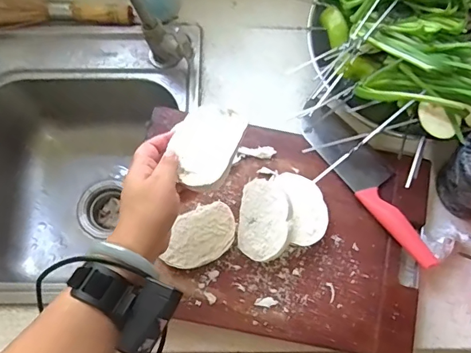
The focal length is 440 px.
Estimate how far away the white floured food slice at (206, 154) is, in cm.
49.4
